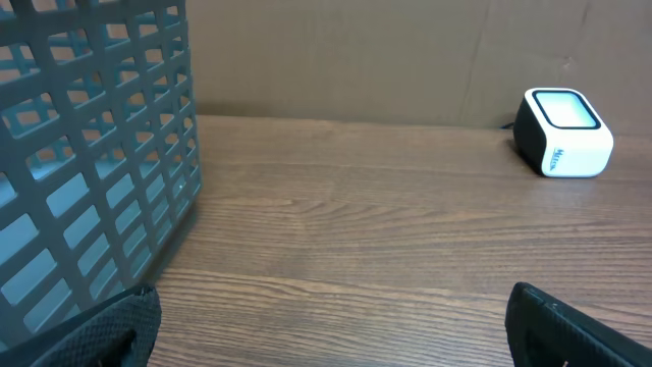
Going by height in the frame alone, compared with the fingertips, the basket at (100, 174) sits higher.
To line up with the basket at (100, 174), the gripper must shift left.
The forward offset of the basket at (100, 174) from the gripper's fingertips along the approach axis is 12 centimetres.
